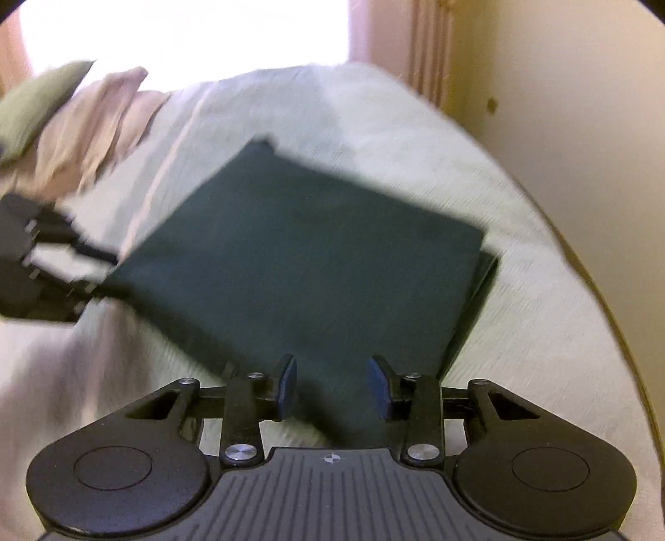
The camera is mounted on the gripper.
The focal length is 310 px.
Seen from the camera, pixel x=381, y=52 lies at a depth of 1.305 metres.
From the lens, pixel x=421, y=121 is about 0.459 metres away.
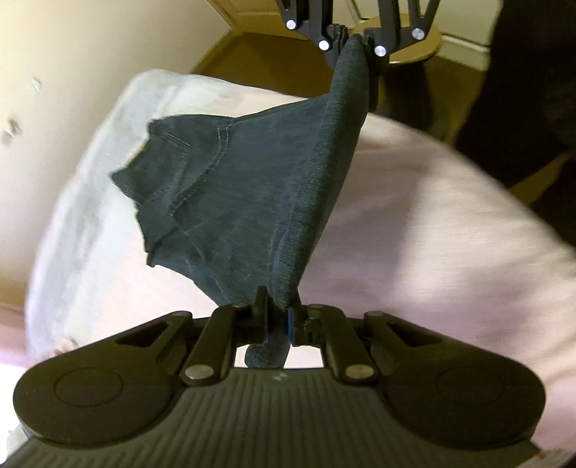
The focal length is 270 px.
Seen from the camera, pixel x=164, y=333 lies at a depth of 0.079 metres.
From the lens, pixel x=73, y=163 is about 1.516 metres away.
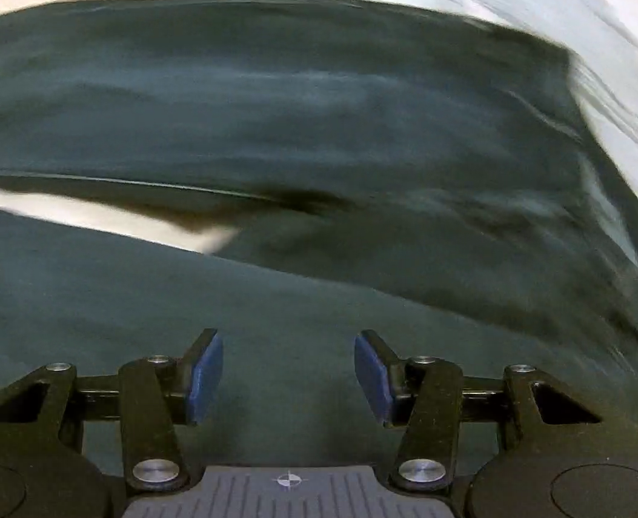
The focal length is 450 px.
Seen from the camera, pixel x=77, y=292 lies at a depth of 0.236 metres.
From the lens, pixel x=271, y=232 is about 0.259 metres away.
